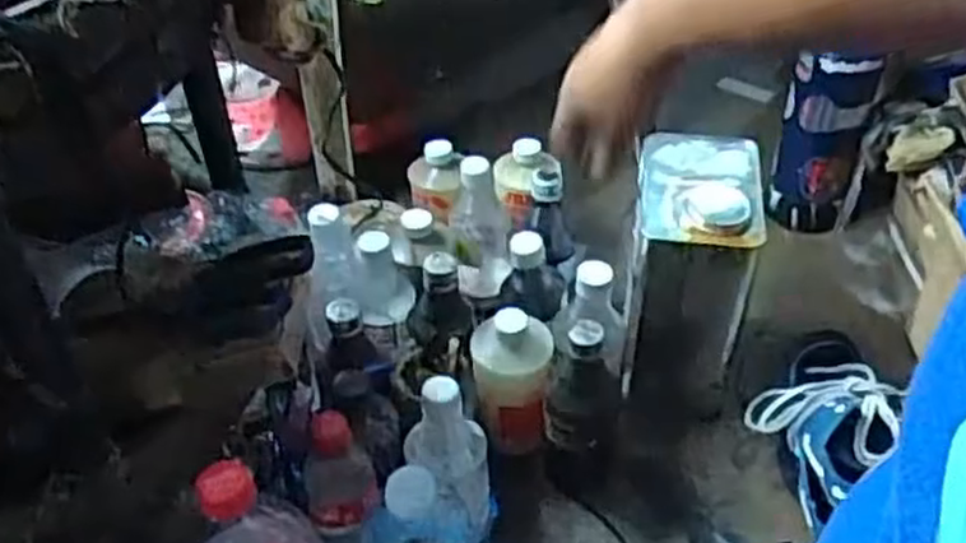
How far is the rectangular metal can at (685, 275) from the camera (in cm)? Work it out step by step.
Edge pixels: (708, 134), (683, 412)
Actual size ≈ 27.4 cm
Apparent size = √((708 - 683)² + (412 - 134)²) = 279 px
Focal length ≈ 960 px
Distance = focal length × actual size / apparent size = 960 × 27.4 / 279 = 94.3 cm
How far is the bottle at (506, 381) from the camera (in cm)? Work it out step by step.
Edge pixels: (517, 308), (500, 452)
Actual size ≈ 13.3 cm
Apparent size = √((517 - 500)² + (452 - 308)²) = 145 px
Distance = focal length × actual size / apparent size = 960 × 13.3 / 145 = 88.1 cm
